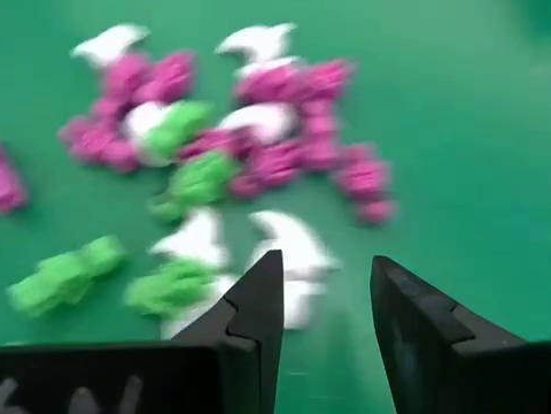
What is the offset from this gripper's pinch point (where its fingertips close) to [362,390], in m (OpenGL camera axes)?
(0.014, -0.045, -0.019)

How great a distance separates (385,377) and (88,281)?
11.5cm

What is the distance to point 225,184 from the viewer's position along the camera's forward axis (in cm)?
16.1

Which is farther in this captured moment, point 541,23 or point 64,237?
point 541,23

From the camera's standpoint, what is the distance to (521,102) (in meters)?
0.188

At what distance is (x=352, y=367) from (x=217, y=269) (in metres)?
0.061

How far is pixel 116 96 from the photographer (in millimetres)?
174

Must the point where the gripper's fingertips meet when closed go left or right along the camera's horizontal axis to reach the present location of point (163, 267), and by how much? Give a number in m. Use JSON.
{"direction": "left", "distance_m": 0.060}

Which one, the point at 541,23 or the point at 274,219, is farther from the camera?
the point at 541,23

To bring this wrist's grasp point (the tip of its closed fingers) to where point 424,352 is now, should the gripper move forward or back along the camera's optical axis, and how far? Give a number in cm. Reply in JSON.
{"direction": "back", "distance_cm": 4.1}

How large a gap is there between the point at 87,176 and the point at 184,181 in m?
0.046

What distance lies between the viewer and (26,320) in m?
0.139

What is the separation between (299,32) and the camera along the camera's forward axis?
20.9 cm

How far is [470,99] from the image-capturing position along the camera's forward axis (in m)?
0.189

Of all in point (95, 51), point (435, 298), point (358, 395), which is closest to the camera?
point (435, 298)

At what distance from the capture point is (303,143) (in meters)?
0.169

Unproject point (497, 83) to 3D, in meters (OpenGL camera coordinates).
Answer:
(0.121, 0.067, -0.195)

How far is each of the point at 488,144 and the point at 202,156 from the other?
136 mm

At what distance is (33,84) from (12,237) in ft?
0.268

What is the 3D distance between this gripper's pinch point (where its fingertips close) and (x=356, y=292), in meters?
0.041

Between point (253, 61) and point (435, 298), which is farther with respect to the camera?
point (253, 61)

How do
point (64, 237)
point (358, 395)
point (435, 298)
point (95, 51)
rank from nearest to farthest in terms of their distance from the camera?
point (435, 298) < point (358, 395) < point (64, 237) < point (95, 51)

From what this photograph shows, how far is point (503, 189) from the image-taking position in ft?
0.540

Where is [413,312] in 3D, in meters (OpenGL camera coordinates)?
(0.027, -0.020, -0.071)

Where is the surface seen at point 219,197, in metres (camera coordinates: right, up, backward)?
(-0.024, 0.004, -0.161)

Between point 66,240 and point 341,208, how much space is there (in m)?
0.113

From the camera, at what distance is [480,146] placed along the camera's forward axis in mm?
175
